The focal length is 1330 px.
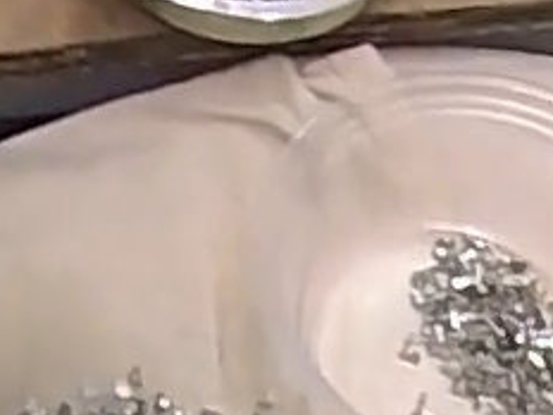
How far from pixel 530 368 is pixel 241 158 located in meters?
0.12

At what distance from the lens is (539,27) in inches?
19.10

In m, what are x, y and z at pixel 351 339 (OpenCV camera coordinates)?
(0.024, 0.041, 0.423)

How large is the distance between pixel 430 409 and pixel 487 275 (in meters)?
0.05

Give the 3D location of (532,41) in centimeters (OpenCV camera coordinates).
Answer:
(9.6, -6.2, 49.6)

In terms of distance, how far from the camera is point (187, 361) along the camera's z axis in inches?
16.30

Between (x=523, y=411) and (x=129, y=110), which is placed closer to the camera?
(x=523, y=411)

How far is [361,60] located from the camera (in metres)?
0.47

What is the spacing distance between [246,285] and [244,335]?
0.02 meters

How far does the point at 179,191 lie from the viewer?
0.45 meters

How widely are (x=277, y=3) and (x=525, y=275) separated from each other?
12.0cm

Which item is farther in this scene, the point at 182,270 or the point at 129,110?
the point at 129,110

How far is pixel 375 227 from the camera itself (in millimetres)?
441

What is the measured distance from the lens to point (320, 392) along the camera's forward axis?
413 millimetres

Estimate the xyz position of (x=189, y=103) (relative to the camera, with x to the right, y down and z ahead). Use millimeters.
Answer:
(-31, -36, 468)

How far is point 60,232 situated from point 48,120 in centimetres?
6.3

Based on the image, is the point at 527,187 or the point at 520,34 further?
the point at 520,34

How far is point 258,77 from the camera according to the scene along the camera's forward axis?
463mm

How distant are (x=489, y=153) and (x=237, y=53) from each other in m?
0.09

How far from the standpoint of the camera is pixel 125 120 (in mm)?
470

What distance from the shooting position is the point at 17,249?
42.9 centimetres
